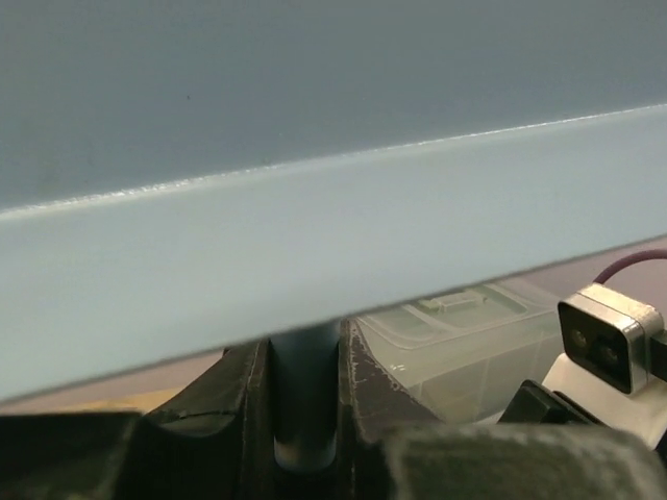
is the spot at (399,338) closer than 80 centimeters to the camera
Yes.
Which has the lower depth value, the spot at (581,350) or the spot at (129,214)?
spot at (129,214)
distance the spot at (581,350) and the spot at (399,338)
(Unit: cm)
24.8
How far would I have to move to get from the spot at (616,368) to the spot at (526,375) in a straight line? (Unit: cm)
38.1
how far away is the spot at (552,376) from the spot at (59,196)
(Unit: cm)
26.0
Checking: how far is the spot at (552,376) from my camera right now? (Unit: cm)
25.3
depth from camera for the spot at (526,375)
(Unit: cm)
56.9
